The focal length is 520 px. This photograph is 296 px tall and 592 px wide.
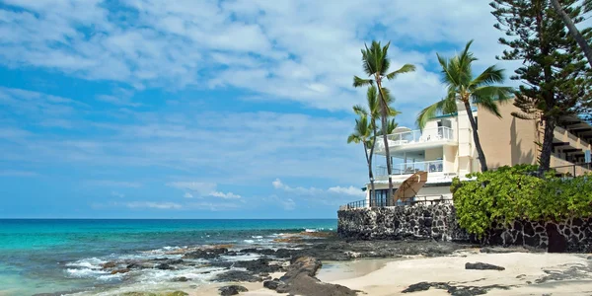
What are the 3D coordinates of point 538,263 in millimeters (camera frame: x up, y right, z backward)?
(-3262, 6816, -14656)

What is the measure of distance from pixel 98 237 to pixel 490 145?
1488 inches

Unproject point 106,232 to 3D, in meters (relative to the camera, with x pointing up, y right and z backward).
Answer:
(-10.60, -23.86, -65.44)

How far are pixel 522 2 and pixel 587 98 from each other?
5040mm

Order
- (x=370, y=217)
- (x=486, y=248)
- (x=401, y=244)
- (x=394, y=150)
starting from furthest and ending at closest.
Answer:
(x=394, y=150) > (x=370, y=217) > (x=401, y=244) > (x=486, y=248)

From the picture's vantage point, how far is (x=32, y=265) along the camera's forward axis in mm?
23344

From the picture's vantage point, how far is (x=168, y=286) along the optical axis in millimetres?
15062

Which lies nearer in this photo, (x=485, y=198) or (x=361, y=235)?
(x=485, y=198)

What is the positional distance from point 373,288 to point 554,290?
3.93 m

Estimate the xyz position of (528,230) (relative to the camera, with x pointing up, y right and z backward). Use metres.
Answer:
(-3.18, 8.97, -20.11)

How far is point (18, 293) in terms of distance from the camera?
1541cm

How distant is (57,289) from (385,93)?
22.8m

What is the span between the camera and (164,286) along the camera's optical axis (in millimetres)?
15078

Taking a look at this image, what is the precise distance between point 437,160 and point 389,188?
150 inches

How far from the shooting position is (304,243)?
33188mm

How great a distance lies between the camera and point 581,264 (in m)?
14.1

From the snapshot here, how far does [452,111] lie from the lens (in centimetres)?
2575

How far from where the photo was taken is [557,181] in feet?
62.3

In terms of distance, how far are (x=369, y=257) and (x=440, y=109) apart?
9.57m

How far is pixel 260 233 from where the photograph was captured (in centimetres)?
5669

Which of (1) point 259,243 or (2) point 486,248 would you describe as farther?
(1) point 259,243

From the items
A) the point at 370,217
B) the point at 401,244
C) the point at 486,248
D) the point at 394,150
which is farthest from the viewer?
the point at 394,150
